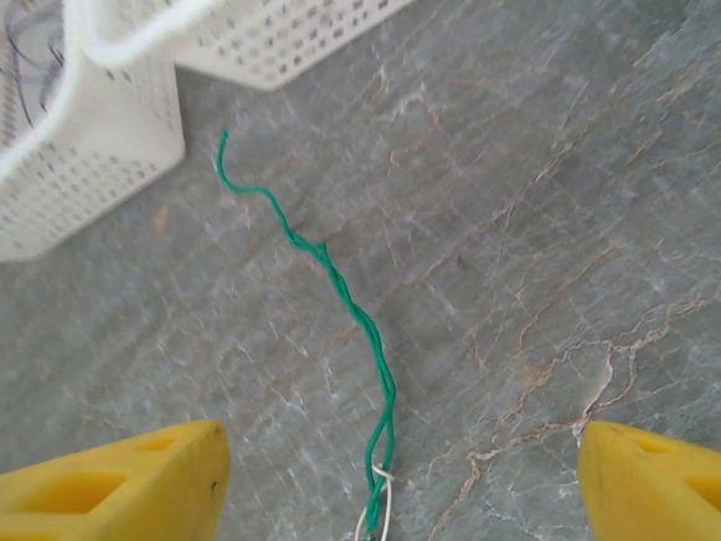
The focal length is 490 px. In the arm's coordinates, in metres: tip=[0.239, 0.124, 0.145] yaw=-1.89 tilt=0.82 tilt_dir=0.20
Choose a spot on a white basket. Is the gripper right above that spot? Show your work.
White basket: pixel (89, 132)
Where the gripper would land: (549, 408)
Offset right in the image ≈ -0.227 m
Offset up in the image ≈ 0.148 m
Image right, in the arm's axes = (cos(yaw), sin(yaw)) = (cos(-1.89), sin(-1.89)) = (-0.314, -0.949)
Image up, in the arm's axes = (-sin(yaw), cos(yaw)) = (0.949, -0.314)
Move = offset right × image right + offset up × image up = -0.227 × (-0.314, -0.949) + 0.148 × (0.949, -0.314) = (0.212, 0.169) m
New position = tip + move = (0.239, 0.124) + (0.212, 0.169) = (0.451, 0.293) m
Distance to move = √(0.212² + 0.169²) = 0.271 m
Lined up (within 0.02 m)? 0.271 ≥ 0.02, so no
